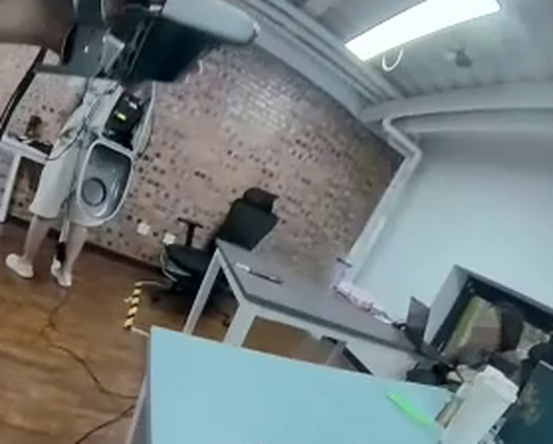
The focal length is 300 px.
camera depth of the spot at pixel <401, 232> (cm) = 274
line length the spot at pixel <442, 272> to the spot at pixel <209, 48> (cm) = 247
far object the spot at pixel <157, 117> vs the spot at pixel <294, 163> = spot at pixel <294, 163>
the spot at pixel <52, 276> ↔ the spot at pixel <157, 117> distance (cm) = 147
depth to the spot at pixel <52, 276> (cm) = 183
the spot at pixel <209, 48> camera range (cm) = 24
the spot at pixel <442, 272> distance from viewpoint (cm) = 219
